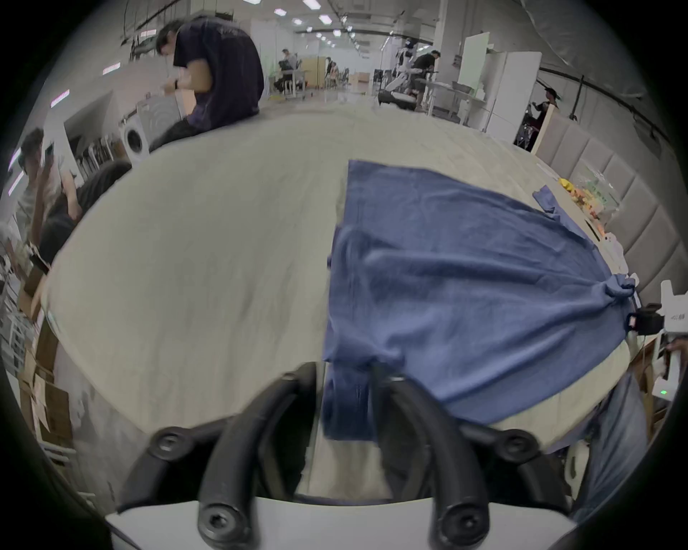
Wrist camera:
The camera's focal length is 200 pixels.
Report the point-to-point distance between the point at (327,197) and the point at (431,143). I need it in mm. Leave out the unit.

387

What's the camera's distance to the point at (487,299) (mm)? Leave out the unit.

174

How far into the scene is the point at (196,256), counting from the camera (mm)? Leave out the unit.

183

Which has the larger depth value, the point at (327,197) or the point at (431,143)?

point at (431,143)

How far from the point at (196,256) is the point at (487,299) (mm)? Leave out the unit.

310

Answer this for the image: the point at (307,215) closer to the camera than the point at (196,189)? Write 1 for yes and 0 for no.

1

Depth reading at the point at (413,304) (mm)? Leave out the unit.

170

